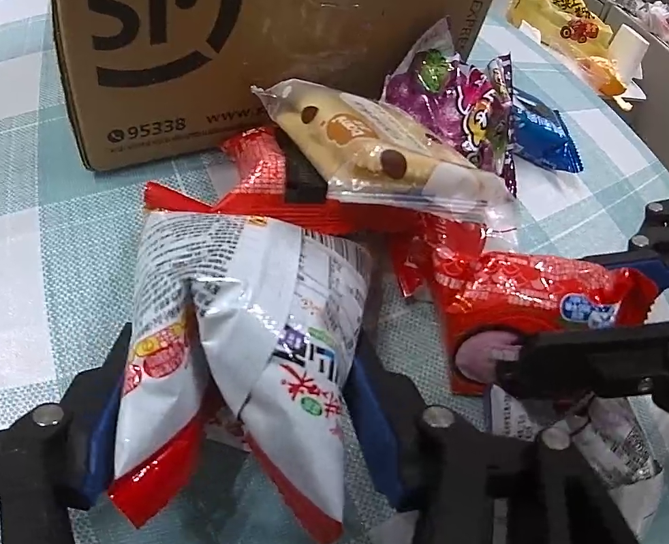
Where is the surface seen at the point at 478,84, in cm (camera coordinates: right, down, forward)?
(9.1, -10.7, 22.3)

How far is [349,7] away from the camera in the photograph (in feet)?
0.587

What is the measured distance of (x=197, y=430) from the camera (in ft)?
0.313

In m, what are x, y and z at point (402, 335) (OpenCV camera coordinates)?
(0.031, 0.029, 0.189)

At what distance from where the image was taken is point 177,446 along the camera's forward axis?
88mm

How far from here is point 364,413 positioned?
10.1 cm

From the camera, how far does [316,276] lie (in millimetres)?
122

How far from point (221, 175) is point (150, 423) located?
16.1 cm

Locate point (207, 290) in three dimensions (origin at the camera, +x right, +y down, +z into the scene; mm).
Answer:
(-31, 5, 99)

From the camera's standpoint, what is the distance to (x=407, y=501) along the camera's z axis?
74mm

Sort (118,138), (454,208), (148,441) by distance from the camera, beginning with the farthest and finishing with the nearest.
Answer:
(118,138)
(454,208)
(148,441)

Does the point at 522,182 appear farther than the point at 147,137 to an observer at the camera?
Yes

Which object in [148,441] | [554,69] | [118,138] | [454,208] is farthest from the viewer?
[554,69]

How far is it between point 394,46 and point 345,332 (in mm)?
179

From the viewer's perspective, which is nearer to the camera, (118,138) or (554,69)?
(118,138)

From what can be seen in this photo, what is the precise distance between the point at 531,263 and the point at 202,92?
17.1 centimetres

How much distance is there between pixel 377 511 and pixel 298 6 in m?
0.218

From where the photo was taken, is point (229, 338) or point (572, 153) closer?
point (229, 338)

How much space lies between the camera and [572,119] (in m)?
0.377

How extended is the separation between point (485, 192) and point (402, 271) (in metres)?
0.053

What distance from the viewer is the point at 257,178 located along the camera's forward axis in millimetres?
157

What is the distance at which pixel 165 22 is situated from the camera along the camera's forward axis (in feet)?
0.464

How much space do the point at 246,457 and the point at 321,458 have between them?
0.215ft
